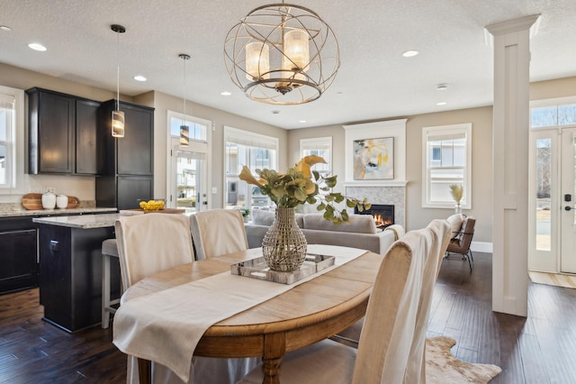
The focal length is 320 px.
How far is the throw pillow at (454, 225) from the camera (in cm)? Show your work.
Edges: (453, 214), (453, 237)
True size ≈ 34.2 cm
Apparent size = 237 - 214 = 23 px
Depth = focal length × true size / apparent size = 320 × 34.2 / 23 = 475.8 cm
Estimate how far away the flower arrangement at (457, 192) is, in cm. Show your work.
Edges: (455, 183), (459, 204)
True size ≈ 38.6 cm
Apparent size = √((459 - 455)² + (204 - 183)²) = 21 px
Depth = focal length × true size / apparent size = 320 × 38.6 / 21 = 588.2 cm
